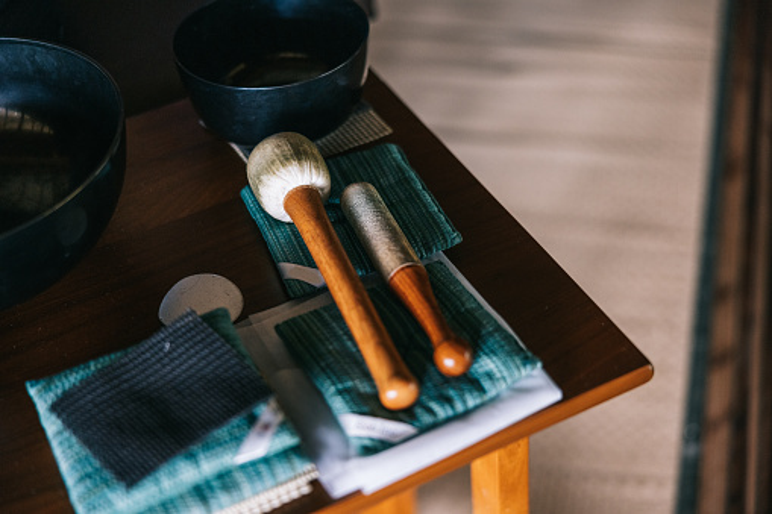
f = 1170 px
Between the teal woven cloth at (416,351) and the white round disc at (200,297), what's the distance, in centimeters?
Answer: 19.5cm
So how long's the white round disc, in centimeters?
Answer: 6.6cm
